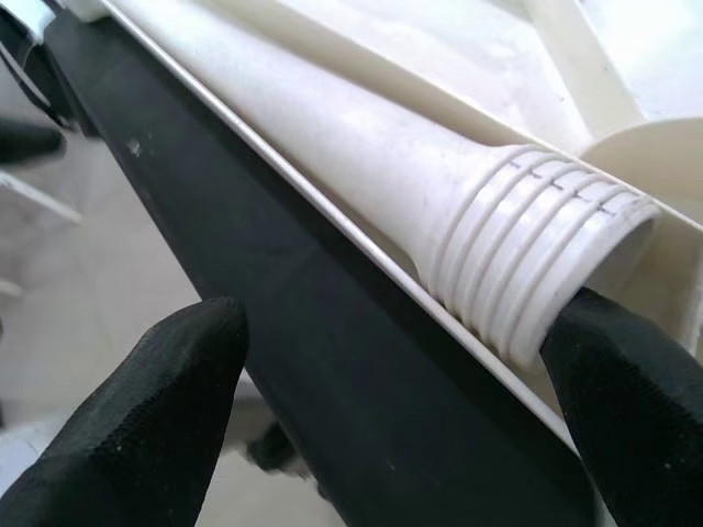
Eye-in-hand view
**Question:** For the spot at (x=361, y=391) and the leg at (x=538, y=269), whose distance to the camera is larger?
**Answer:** the spot at (x=361, y=391)

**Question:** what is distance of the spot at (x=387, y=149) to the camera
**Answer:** 111 millimeters

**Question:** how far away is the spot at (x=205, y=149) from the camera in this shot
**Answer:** 228 millimeters

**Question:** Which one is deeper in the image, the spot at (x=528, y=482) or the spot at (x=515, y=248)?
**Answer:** the spot at (x=528, y=482)

